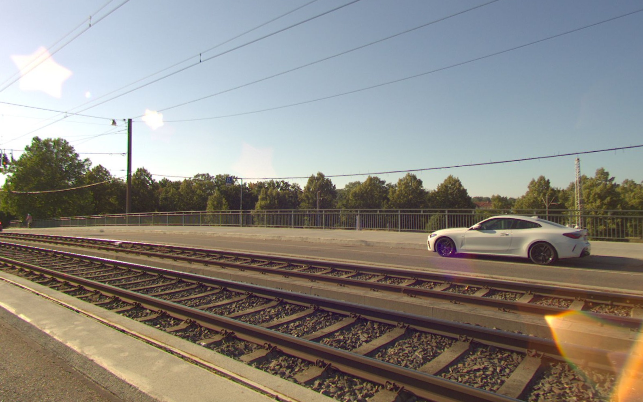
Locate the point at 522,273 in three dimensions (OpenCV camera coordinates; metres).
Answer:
(4.84, 1.69, 10.08)

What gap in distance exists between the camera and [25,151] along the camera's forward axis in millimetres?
64209

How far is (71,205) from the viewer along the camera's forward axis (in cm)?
6328

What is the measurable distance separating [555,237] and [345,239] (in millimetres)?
8785

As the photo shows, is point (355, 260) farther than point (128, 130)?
No

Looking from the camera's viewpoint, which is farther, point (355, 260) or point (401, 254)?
point (401, 254)

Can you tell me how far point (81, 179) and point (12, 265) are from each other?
6591cm

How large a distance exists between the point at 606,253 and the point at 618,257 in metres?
0.37

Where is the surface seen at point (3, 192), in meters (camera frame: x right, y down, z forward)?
(-50.19, -1.34, 61.19)

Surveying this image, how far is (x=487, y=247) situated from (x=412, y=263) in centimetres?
291

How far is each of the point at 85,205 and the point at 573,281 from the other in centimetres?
7071

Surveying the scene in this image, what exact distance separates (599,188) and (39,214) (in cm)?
8901

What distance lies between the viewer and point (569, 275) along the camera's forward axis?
32.1 ft

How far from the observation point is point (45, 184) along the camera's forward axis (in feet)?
199

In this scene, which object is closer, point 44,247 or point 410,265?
point 410,265

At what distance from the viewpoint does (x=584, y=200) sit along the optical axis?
72086 mm

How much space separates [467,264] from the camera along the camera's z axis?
37.9 ft

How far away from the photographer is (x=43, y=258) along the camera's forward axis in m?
11.4

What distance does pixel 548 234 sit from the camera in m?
12.0

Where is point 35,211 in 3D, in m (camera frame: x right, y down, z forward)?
(-42.64, 1.63, 58.16)

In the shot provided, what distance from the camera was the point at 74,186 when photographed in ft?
203

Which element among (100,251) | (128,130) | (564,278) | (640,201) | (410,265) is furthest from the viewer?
(640,201)

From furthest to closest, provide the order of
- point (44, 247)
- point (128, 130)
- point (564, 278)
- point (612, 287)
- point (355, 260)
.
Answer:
point (128, 130) → point (44, 247) → point (355, 260) → point (564, 278) → point (612, 287)
